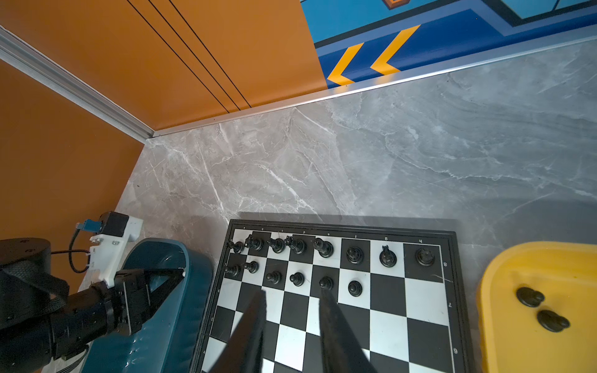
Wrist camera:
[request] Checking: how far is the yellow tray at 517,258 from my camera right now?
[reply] 17.6 centimeters
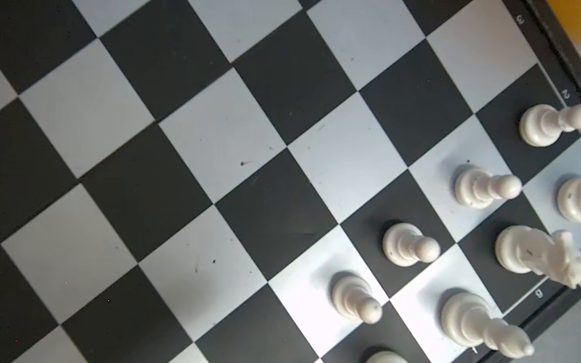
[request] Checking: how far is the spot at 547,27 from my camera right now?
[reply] 17.7 centimeters
